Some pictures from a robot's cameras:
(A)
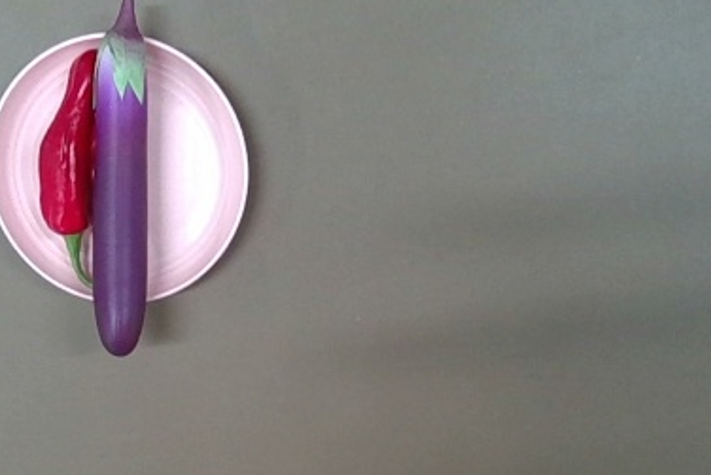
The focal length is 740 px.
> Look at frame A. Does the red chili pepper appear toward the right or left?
left
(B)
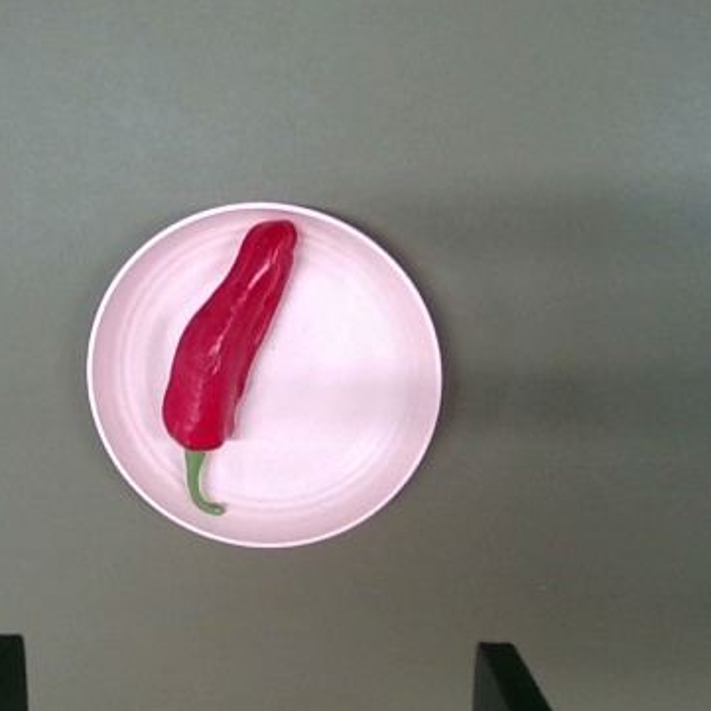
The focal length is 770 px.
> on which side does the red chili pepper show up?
left
